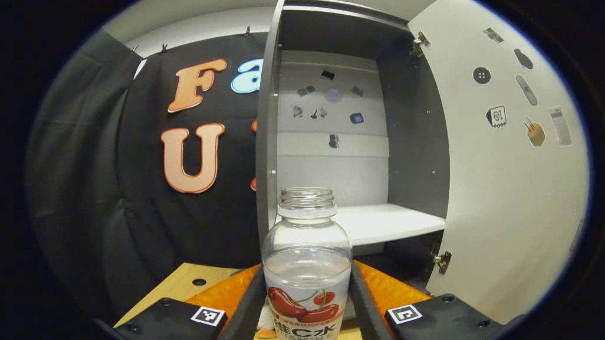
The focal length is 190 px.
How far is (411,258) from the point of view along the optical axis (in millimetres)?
390

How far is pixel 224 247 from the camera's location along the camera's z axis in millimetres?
687

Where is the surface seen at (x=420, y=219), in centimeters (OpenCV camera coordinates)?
(25.0, 11.6, 33.1)

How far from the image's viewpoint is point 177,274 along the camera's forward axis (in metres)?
0.519

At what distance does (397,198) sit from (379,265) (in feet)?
0.765

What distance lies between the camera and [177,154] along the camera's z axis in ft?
2.240

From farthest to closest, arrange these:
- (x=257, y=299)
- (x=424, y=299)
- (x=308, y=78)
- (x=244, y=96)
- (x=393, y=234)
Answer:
(x=244, y=96)
(x=308, y=78)
(x=393, y=234)
(x=257, y=299)
(x=424, y=299)

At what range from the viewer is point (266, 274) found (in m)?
0.111

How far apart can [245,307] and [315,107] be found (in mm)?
589

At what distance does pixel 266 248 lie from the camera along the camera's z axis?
11.8 centimetres

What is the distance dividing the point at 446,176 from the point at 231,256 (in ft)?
2.702

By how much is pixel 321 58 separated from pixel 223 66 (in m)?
0.497

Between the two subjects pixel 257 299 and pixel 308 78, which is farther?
pixel 308 78

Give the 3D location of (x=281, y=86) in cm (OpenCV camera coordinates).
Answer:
(-6.9, -31.3, 56.2)

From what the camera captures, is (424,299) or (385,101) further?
(385,101)

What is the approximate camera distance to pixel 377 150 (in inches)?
22.48

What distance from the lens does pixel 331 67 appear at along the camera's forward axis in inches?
22.90

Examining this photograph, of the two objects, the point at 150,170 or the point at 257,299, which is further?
the point at 150,170

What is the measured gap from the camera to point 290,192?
12.7cm

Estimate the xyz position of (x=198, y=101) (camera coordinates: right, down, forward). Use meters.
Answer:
(-0.469, -0.358, 0.709)

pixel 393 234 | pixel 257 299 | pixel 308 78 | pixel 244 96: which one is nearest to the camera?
pixel 257 299

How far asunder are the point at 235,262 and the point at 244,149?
546 mm

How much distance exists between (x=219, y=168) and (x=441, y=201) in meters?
0.736
